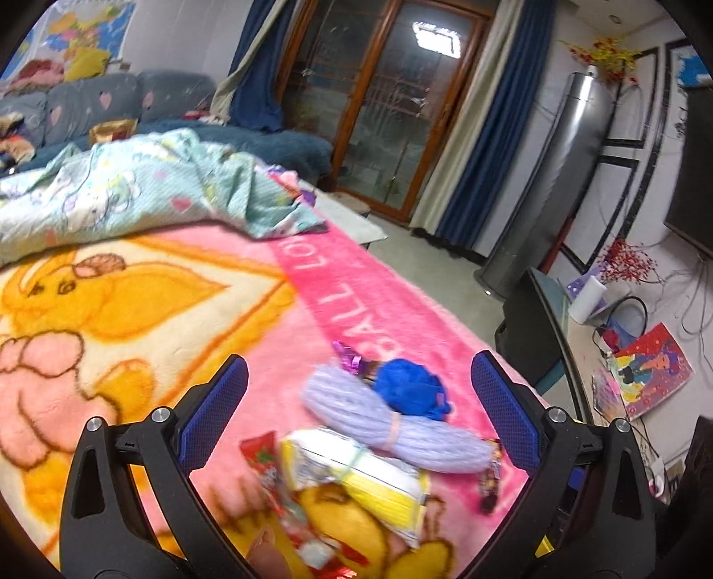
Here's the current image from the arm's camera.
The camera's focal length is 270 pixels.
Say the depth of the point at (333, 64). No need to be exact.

Around 1.9 m.

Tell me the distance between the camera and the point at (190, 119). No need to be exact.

Around 1.8 m.

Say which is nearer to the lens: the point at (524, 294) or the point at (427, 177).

The point at (524, 294).

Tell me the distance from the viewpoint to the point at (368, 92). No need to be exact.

Around 2.0 m.

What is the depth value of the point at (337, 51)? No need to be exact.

Around 1.9 m.

